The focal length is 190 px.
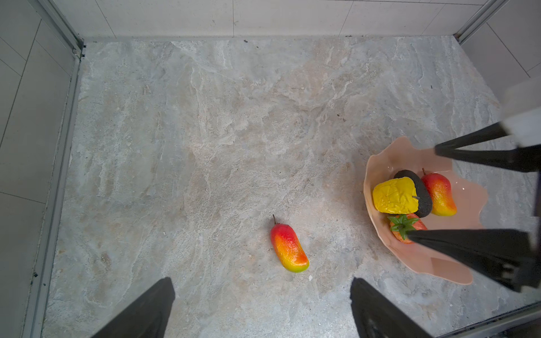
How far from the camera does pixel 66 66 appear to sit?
0.414 meters

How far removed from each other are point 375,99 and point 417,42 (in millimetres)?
311

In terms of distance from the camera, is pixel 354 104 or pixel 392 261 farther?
pixel 354 104

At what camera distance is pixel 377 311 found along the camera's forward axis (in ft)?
0.242

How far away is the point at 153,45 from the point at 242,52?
8.51 inches

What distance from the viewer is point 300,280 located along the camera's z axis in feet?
1.093

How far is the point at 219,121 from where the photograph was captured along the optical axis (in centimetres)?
41.7

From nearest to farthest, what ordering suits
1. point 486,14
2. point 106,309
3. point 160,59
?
1. point 106,309
2. point 160,59
3. point 486,14

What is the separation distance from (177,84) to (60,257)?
36.9cm

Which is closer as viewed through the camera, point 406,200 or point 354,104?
point 406,200

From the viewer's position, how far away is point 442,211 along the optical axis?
1.242 feet

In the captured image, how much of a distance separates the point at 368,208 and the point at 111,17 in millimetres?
665

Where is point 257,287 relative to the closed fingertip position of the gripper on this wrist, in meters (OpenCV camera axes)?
(-0.010, 0.128, 0.228)

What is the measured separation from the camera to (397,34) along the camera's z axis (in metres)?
0.600

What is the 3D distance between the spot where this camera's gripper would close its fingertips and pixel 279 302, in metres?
0.272

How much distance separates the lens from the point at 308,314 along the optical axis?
319mm

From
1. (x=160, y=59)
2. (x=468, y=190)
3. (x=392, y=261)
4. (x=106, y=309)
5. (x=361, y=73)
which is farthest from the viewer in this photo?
(x=361, y=73)

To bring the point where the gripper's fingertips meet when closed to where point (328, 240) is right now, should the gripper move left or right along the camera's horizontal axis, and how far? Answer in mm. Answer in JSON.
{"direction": "right", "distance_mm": 124}

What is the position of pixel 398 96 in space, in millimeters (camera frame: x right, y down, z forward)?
(364, -198, 516)

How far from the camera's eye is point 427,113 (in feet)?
1.672

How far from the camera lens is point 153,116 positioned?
40.3 cm

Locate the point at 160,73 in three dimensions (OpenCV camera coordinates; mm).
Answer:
(-242, -221, 443)

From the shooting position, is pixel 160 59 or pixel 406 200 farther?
pixel 160 59

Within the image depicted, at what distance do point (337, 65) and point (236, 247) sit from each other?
510mm

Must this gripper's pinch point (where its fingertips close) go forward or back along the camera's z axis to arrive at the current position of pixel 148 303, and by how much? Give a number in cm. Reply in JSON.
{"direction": "back", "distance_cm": 2.1}

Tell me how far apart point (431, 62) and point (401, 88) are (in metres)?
0.182

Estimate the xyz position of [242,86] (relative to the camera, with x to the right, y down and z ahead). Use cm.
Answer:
(-5.3, -19.7, 45.7)
